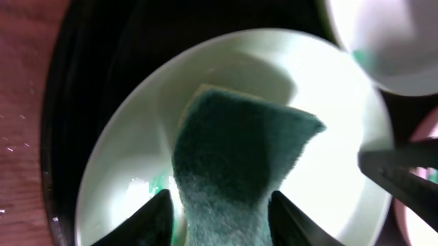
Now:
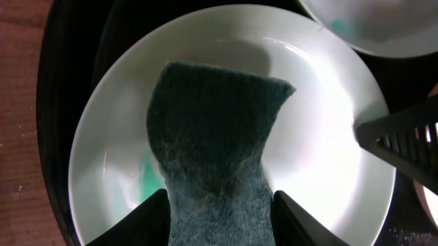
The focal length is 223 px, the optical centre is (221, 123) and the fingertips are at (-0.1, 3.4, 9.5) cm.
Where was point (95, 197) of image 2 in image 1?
[101, 225]
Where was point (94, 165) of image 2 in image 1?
[105, 187]
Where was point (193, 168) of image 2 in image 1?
[222, 204]
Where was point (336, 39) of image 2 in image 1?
[361, 75]
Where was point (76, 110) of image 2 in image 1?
[88, 131]
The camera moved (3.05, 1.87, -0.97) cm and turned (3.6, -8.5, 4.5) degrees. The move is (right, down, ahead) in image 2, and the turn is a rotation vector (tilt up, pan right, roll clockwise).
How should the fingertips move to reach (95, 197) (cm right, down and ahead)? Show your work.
Same point in image 1: (101, 225)
Lens distortion: small
With the camera's turn undone = (101, 225) rotated by (-3.6, 8.5, -4.5) degrees = (146, 243)
Shift in x = 146 − 95 = 51 px
Pixels from centre = 146 − 221 = -75 px
Depth = (focal length × move right − pixels from centre × move ahead) ÷ shift = (223 × 3.05 − (-75) × (-0.97)) ÷ 51 = (680.15 − 72.75) ÷ 51 = 607.4 ÷ 51 = 11.9 cm
Right of the camera = (x − centre x) × depth ÷ focal length = (95 − 221) × 11.9 ÷ 223 = -6.7 cm
Down from the camera = (y − centre y) × depth ÷ focal length = (197 − 123) × 11.9 ÷ 223 = 3.9 cm
From the fingertips = (right, down, depth) − fingertips = (-6.7, 3.9, 11.9) − (-0.1, 3.4, 9.5) = (-6.6, 0.5, 2.4) cm
If I closed now, would that point be between the fingertips? no
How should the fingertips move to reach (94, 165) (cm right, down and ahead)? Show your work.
Same point in image 1: (105, 187)
Lens distortion: small
With the camera's turn undone = (105, 187) rotated by (-3.6, 8.5, -4.5) degrees = (148, 205)
Shift in x = 148 − 94 = 54 px
Pixels from centre = 148 − 221 = -73 px
Depth = (focal length × move right − pixels from centre × move ahead) ÷ shift = (223 × 3.05 − (-73) × (-0.97)) ÷ 54 = (680.15 − 70.81) ÷ 54 = 609.34 ÷ 54 = 11.3 cm
Right of the camera = (x − centre x) × depth ÷ focal length = (94 − 221) × 11.3 ÷ 223 = -6.4 cm
Down from the camera = (y − centre y) × depth ÷ focal length = (165 − 123) × 11.3 ÷ 223 = 2.1 cm
From the fingertips = (right, down, depth) − fingertips = (-6.4, 2.1, 11.3) − (-0.1, 3.4, 9.5) = (-6.3, -1.3, 1.8) cm
If I closed now, would that point be between the fingertips? no
